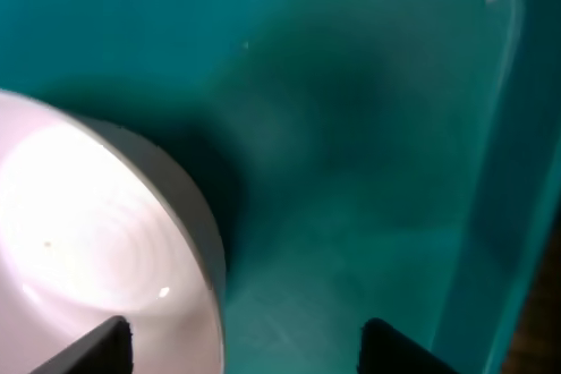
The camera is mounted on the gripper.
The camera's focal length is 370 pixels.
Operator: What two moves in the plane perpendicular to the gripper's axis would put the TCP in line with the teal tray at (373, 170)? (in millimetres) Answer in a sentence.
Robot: To line the gripper up with the teal tray at (373, 170) in its own frame, it should move 39 millimetres to the right and 33 millimetres up.
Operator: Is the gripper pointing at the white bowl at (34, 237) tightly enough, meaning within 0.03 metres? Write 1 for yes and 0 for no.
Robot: 0
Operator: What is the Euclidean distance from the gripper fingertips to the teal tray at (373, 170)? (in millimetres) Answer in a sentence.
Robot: Distance from the claw tips to the teal tray at (373, 170) is estimated at 62 millimetres.
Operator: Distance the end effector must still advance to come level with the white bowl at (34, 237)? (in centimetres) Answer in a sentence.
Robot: Along the gripper's pointing direction, the white bowl at (34, 237) lies ahead of the fingertips by 4.3 centimetres.
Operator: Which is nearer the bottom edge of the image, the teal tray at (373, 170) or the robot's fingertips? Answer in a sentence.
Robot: The robot's fingertips are closer to the bottom edge than the teal tray at (373, 170).
